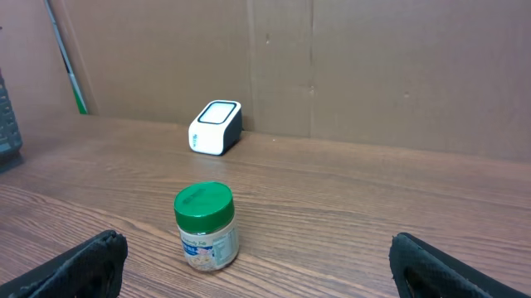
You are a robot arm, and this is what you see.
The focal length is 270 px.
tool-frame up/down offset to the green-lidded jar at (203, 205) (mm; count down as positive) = 105
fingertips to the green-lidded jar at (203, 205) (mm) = 206
